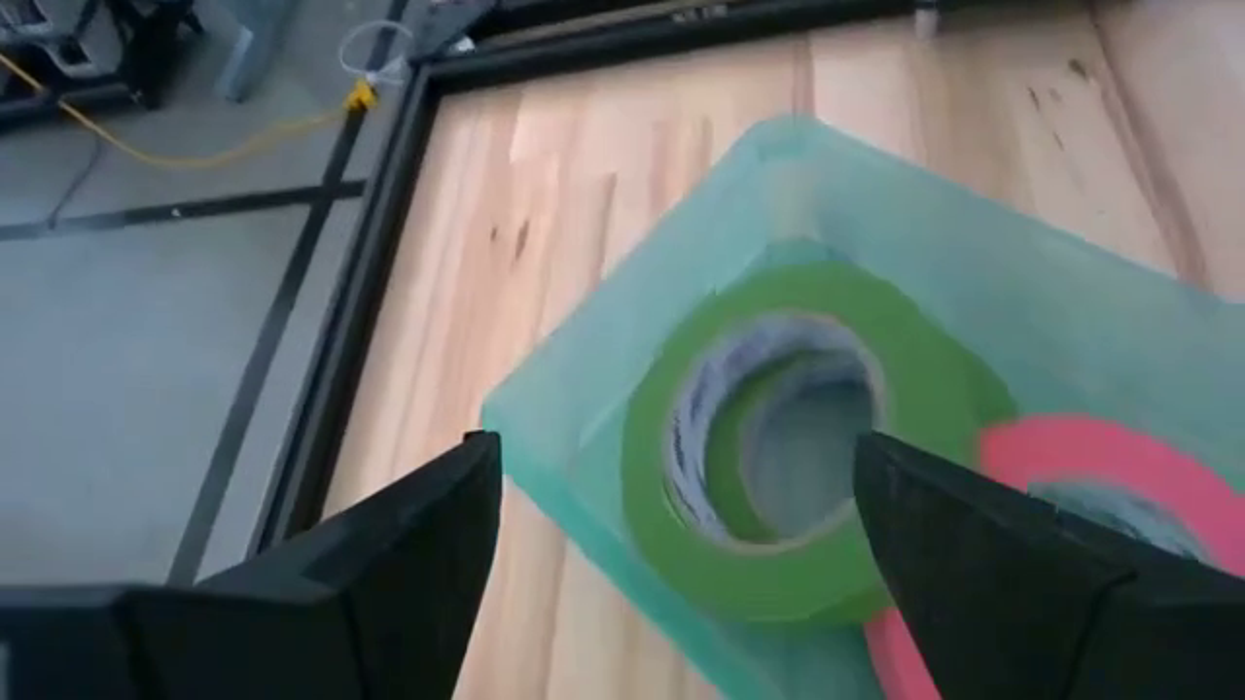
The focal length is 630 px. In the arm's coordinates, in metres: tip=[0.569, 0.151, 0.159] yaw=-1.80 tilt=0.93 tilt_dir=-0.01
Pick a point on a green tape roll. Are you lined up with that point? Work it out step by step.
Green tape roll: pixel (806, 580)
Going straight down, the gripper lands at: (750, 574)
Error right in the image ≈ 0.015 m
Error up in the image ≈ -0.004 m
Image right, in the arm's axes = (cos(yaw), sin(yaw)) = (cos(-1.80), sin(-1.80)) = (-0.227, -0.974)
Image up, in the arm's axes = (-sin(yaw), cos(yaw)) = (0.974, -0.227)
Move = error right × image right + error up × image up = 0.015 × (-0.227, -0.974) + (-0.004) × (0.974, -0.227) = (-0.007, -0.014) m
Goal = tip + move = (0.569, 0.151) + (-0.007, -0.014) = (0.562, 0.137) m
Distance to move = √((-0.007)² + (-0.014)²) = 0.016 m
Lined up (within 0.02 m)? 0.016 < 0.02, so yes
